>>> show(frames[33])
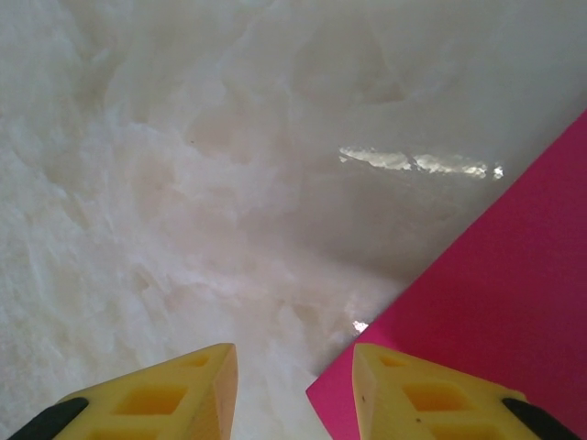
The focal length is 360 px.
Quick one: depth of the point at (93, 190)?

18.5 cm from the camera.

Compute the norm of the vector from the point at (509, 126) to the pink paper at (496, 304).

It's about 4.4 cm.

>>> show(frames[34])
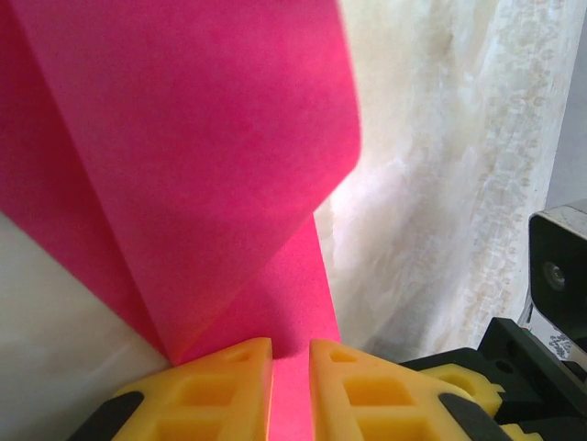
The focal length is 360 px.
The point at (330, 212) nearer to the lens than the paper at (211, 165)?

No

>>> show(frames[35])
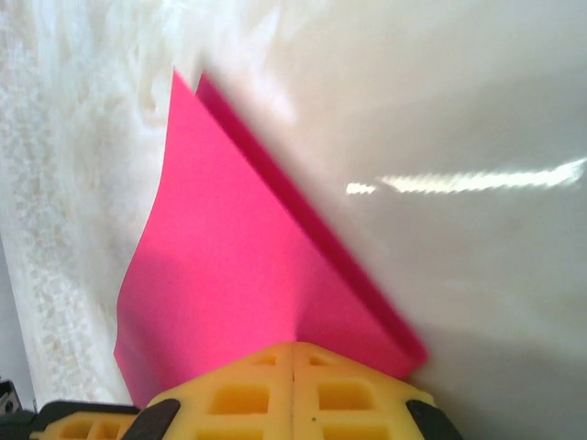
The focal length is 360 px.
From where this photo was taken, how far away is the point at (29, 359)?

That's 51.8 cm.

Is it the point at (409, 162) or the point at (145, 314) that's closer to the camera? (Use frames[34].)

I'd say the point at (145, 314).

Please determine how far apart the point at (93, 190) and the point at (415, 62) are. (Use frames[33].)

Just about 16.5 cm.

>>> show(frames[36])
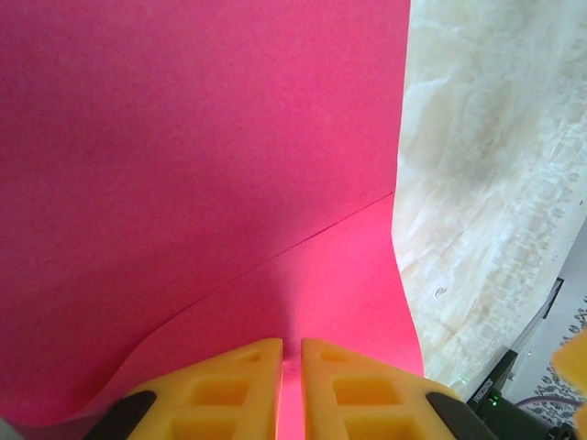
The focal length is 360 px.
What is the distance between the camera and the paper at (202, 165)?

I'd estimate 5.9 cm.

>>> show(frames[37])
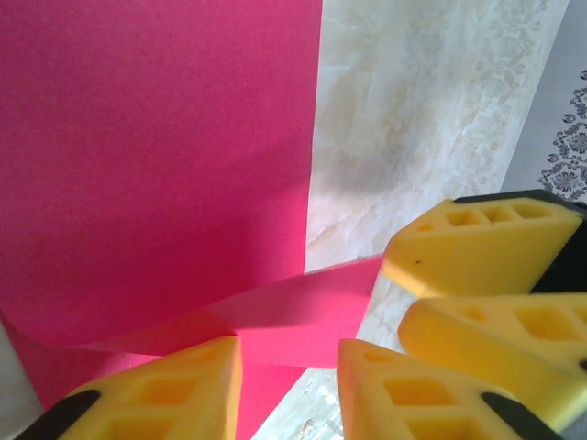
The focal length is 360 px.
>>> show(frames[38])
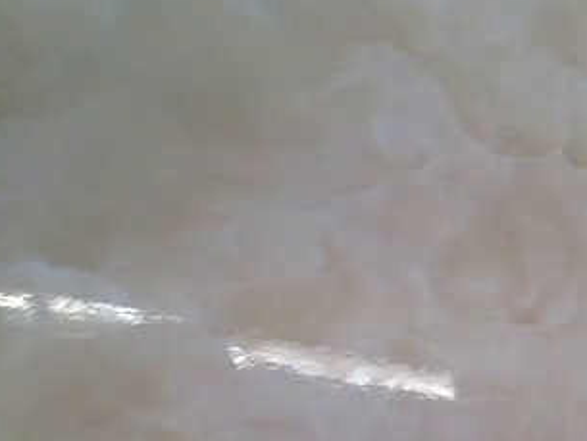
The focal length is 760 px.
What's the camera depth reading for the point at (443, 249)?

That's 17.8 cm.

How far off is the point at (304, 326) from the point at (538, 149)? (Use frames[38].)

About 7.7 cm.

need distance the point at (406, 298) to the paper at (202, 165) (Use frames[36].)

Close to 10.7 cm.

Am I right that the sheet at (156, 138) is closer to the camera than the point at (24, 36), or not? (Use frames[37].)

No

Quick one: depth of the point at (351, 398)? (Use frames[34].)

Its depth is about 7.2 cm.

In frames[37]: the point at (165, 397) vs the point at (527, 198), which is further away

The point at (527, 198).

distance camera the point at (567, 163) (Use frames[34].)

Depth: 48.5 cm.

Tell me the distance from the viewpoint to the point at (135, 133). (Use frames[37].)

Approximately 7.6 cm.

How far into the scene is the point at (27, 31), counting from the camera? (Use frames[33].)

Depth: 19.0 cm.

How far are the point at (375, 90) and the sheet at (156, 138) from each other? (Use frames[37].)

It comes to 10.0 cm.

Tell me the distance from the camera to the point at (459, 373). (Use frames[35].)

It's about 6.5 cm away.

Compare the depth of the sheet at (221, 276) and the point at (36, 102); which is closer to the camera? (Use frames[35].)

It looks like the sheet at (221, 276) is nearer.

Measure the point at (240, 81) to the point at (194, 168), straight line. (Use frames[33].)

That's roughly 3.9 cm.

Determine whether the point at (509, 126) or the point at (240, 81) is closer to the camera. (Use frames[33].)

The point at (509, 126), by the look of it.

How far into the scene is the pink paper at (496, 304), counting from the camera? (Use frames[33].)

I'd estimate 9.1 cm.

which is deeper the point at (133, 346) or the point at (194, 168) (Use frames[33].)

The point at (133, 346) is further away.

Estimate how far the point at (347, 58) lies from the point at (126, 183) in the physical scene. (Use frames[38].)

They're about 5.5 cm apart.

